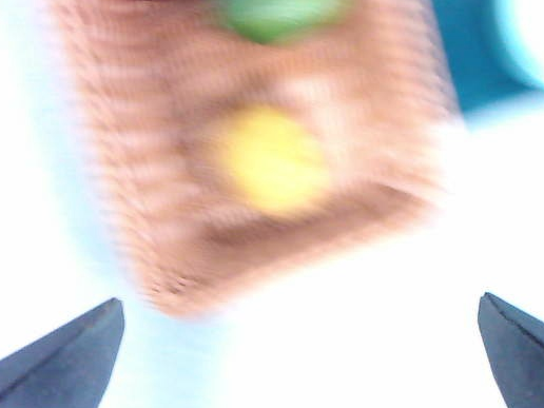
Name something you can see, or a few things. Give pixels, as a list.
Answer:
- blurred yellow blob [272, 161]

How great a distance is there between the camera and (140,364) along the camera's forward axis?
348 mm

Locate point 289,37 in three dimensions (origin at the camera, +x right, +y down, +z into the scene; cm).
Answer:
(1.1, -10.7, 30.4)

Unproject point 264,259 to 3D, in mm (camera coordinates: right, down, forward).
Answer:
(-5, 34, 290)

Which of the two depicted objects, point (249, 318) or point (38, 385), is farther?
point (249, 318)

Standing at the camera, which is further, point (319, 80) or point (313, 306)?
point (313, 306)

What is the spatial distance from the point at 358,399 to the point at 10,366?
0.30 meters

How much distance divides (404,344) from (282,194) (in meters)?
0.15

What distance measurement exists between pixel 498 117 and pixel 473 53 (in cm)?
5.1

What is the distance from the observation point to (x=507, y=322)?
10.3 centimetres

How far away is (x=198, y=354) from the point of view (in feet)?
1.15

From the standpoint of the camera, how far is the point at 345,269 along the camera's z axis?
34.8 centimetres

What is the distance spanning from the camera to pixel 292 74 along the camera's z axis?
0.33 meters

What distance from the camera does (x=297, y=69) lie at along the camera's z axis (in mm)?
327

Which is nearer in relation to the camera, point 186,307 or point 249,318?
point 186,307

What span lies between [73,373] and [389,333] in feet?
0.94

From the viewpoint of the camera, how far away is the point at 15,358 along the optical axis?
9.5 cm

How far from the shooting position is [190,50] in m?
0.33
